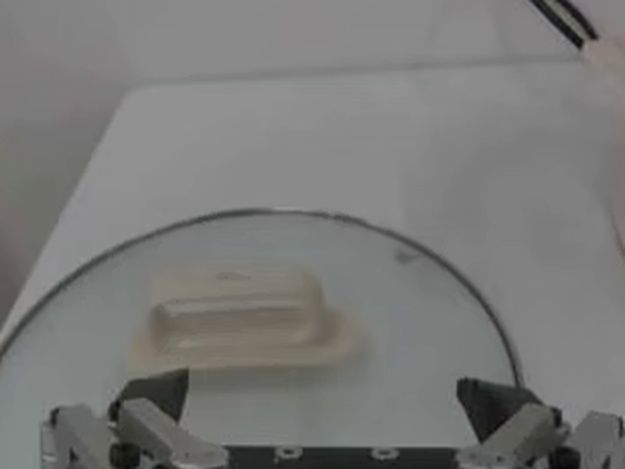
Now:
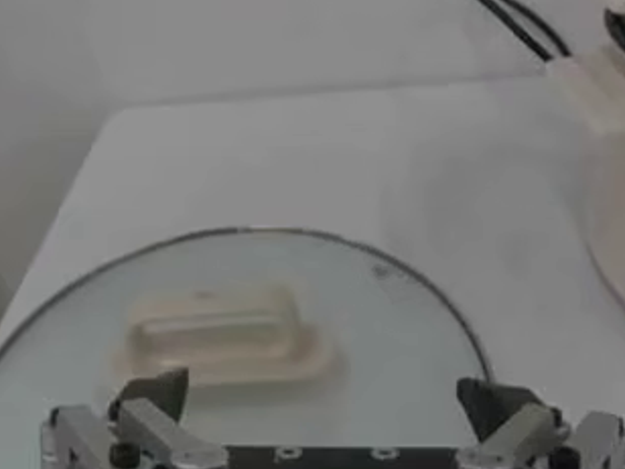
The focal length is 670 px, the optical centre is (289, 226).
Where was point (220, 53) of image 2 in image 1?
[240, 32]
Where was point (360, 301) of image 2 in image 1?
[383, 286]
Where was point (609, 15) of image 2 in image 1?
out of view
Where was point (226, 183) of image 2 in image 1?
[245, 165]
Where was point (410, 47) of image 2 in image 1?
[435, 29]
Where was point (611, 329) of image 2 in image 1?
out of view
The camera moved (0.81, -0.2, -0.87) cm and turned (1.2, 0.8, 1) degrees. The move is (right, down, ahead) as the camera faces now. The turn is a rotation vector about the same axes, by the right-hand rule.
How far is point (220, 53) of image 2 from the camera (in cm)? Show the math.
In image 1: (240, 32)
Lens distortion: small
With the camera's turn undone = (240, 32) rotated by (-1.2, -0.8, -1) degrees = (228, 48)
Shift in x = 228 - 220 = 8 px, too small to triangulate
Depth by eye ≈ 62.2 cm
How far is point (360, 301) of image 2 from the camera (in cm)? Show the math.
In image 1: (383, 286)
Lens distortion: small
With the camera's turn undone = (383, 286) rotated by (-1.2, -0.8, -1) degrees = (375, 298)
Shift in x = 375 - 360 = 15 px
Pixels from centre = 375 - 289 = 86 px
Depth = (focal length · move right - pixels from centre · move ahead) / shift = (670 · 0.81 - 86 · (-0.87)) / 15 = (542.7 - (-74.82)) / 15 = 617.52 / 15 = 41.2 cm
